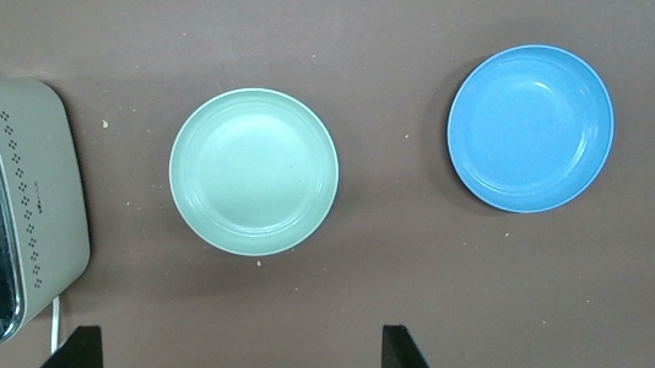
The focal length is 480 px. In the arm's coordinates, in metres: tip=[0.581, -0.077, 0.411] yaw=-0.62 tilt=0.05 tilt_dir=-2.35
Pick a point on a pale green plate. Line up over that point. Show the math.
Pale green plate: pixel (254, 171)
Spot straight below the gripper: (268, 161)
Error right in the picture ~ -0.017 m
Error up in the picture ~ -0.011 m
Picture right, in the arm's axes = (cos(yaw), sin(yaw)) = (cos(-0.62), sin(-0.62)) = (0.814, -0.581)
Picture up, in the arm's axes = (-sin(yaw), cos(yaw)) = (0.581, 0.814)
Move = error right * picture right + error up * picture up = -0.017 * (0.814, -0.581) + (-0.011) * (0.581, 0.814) = (-0.020, 0.001) m
New position = tip + move = (0.581, -0.077) + (-0.020, 0.001) = (0.561, -0.076) m
Distance to move = sqrt((-0.020)**2 + 0.001**2) = 0.02002 m
Lined up before moving (within 0.02 m)? 0.02002 >= 0.02, so no
